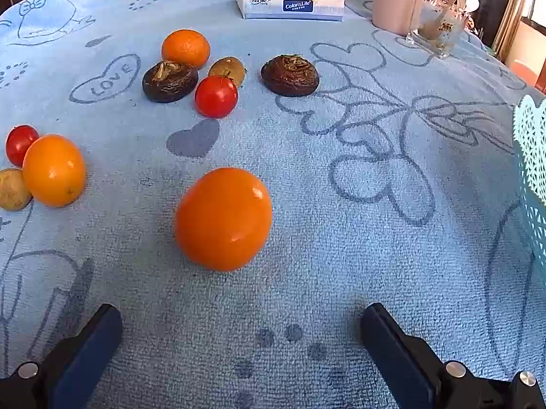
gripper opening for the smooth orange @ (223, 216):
1.4 inches.
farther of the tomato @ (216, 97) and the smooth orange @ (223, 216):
The tomato.
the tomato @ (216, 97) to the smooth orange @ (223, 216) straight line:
3.8 inches.
